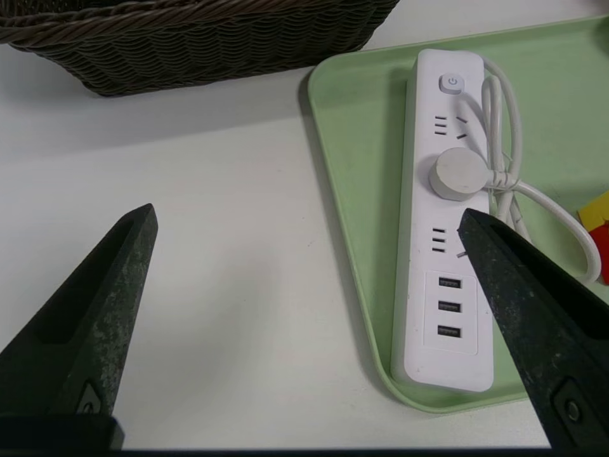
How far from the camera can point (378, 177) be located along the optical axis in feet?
0.994

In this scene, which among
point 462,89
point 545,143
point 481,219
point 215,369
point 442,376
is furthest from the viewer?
point 545,143

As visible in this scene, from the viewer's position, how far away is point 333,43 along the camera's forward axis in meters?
0.316

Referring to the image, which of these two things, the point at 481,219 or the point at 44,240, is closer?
the point at 481,219

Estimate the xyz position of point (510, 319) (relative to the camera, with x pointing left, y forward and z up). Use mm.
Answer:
(-49, 101, -22)

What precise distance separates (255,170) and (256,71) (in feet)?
0.292

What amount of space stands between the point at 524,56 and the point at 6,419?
0.411 metres

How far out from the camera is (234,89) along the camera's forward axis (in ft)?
1.095

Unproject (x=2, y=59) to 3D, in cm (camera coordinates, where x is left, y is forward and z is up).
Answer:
(26.7, 34.1, 15.0)

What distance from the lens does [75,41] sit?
231 mm

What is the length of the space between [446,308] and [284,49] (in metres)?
0.216

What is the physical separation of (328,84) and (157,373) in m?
0.250

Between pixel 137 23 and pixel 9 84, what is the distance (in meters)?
0.185

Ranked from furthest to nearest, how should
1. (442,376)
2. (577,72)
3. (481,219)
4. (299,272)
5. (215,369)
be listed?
(577,72), (299,272), (215,369), (442,376), (481,219)

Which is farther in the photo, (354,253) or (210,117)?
(210,117)

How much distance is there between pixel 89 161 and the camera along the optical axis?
0.303 m

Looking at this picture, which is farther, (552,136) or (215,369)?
(552,136)

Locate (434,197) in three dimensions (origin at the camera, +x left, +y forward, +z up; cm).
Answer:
(-8.1, 26.3, 2.0)

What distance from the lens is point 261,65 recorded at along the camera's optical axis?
0.324 m

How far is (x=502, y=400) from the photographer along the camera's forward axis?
241 millimetres

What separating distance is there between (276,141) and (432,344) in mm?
181

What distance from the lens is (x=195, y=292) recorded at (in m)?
0.267

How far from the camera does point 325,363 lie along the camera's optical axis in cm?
25.3
